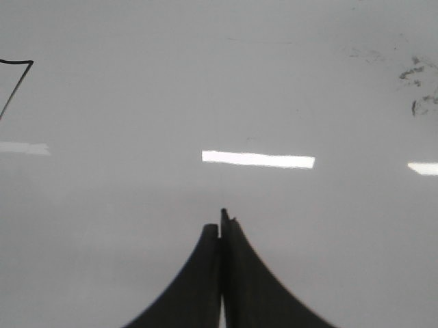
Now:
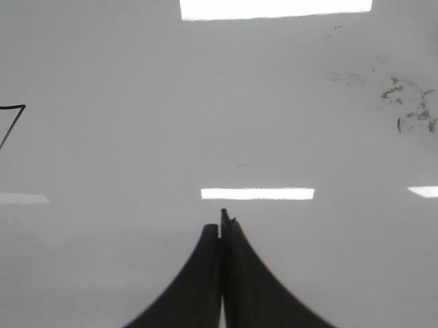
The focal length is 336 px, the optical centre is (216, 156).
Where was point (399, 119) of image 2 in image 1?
[414, 101]
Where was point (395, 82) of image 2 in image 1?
[415, 62]
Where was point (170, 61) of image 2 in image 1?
[184, 23]
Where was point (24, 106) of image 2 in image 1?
[32, 62]
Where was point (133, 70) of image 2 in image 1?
[144, 30]
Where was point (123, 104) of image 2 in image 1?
[133, 66]
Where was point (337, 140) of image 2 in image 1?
[350, 119]
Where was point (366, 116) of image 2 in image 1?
[382, 96]
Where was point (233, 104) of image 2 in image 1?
[246, 74]
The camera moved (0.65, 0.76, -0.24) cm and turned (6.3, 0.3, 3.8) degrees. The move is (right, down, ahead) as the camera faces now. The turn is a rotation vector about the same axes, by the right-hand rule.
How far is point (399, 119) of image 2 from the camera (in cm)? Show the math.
Match in image 1: (414, 101)
Lens distortion: small
Without the rotation = (414, 101) rotated by (-6.3, -0.3, -3.8) degrees = (406, 126)
Disparity in x = 406 − 399 = 7 px, too small to triangulate
Estimated depth ≈ 32.9 cm
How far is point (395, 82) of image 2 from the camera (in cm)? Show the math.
Match in image 1: (415, 62)
Lens distortion: small
Without the rotation = (415, 62) rotated by (-6.3, -0.3, -3.8) degrees = (402, 89)
Disparity in x = 402 − 395 = 7 px, too small to triangulate
Estimated depth ≈ 33.5 cm
